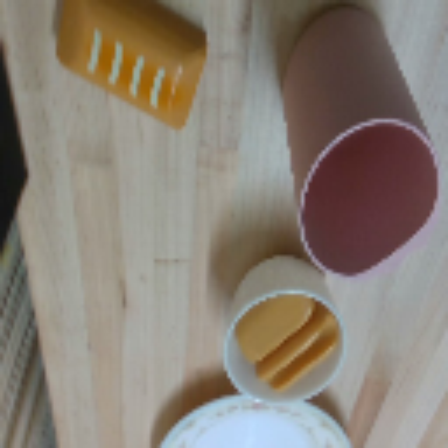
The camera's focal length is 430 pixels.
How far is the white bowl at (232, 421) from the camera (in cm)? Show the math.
Actual span ≈ 16.7 cm
Opposite edges: (180, 421), (334, 421)
Span in the image = 334 − 180 = 154 px
Distance from the camera = focal length × actual span ÷ span in the image = 430 × 16.7 ÷ 154 = 46.6 cm
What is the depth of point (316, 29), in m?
0.277
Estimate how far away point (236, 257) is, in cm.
39.0
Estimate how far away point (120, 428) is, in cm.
51.7
